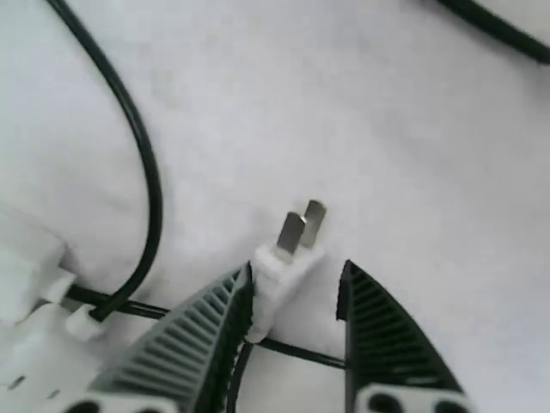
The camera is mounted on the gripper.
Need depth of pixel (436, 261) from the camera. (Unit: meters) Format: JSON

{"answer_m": 0.129}

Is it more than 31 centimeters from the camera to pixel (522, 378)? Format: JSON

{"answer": false}

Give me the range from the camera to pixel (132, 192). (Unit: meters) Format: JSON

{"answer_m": 0.122}

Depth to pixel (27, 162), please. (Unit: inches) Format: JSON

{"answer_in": 4.7}

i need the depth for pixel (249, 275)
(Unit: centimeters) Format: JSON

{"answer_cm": 12.3}

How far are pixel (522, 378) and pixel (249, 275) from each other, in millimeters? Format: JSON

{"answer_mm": 117}

